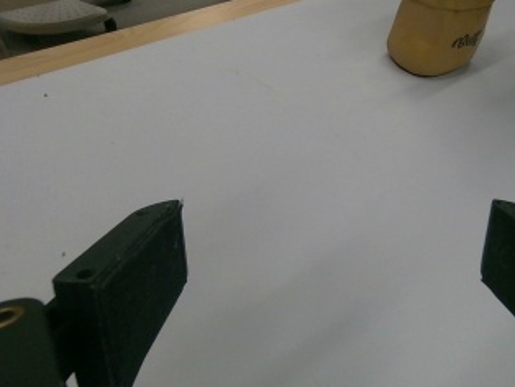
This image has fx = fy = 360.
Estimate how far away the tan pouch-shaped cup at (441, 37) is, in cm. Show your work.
Physical size ≈ 7.9 cm
Opposite edges: (389, 37), (481, 37)
Size in the image = 481 - 389 = 92 px
Distance from the camera = focal length * physical size / size in the image = 360 * 7.9 / 92 = 30.9 cm
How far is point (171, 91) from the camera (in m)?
0.311
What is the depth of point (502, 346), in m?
0.174
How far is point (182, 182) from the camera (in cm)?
24.2
